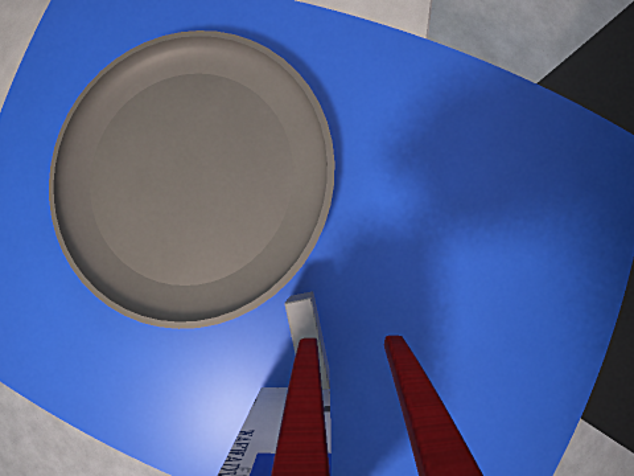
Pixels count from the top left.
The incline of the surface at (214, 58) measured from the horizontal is 23 deg.
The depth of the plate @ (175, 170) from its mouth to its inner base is 17 millimetres.
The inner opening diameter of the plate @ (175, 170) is 202 millimetres.
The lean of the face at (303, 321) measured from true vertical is 90 deg.
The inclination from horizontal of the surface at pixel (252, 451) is 90 deg.
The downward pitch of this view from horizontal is 88 deg.
